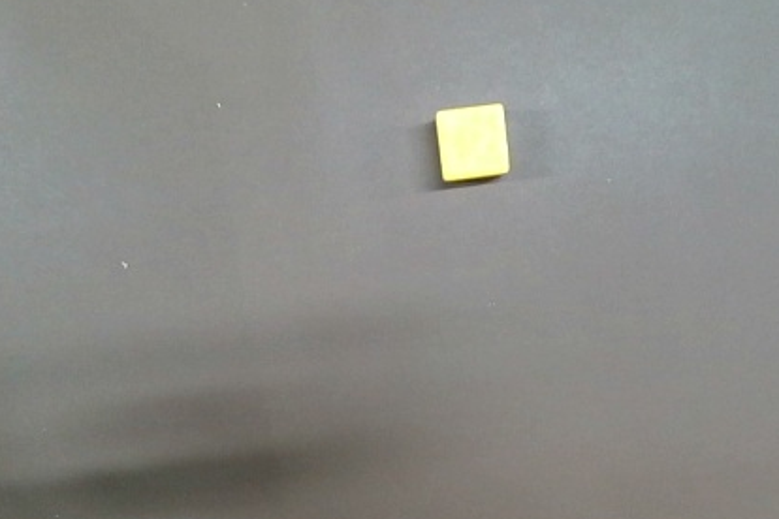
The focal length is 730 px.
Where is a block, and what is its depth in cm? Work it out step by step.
Location: (471, 141)
Edges: (468, 108), (477, 179)
Apparent span = √((477 - 468)² + (179 - 108)²) = 72 px
Actual span ≈ 5.1 cm
Distance from the camera = focal length × actual span / apparent span = 730 × 5.1 / 72 = 51.7 cm
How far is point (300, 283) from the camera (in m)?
0.600
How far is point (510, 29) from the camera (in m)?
0.556
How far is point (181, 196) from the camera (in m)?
0.586
